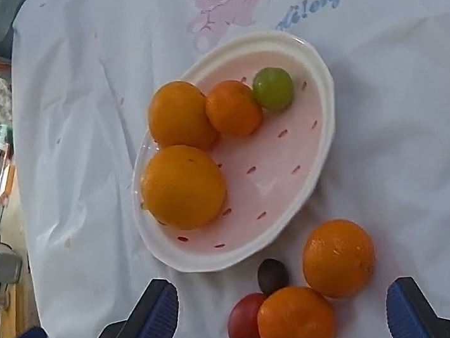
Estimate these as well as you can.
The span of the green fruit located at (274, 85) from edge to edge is thirty millimetres.
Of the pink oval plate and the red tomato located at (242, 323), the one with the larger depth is the pink oval plate.
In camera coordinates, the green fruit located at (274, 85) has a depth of two hundred seventy-nine millimetres.
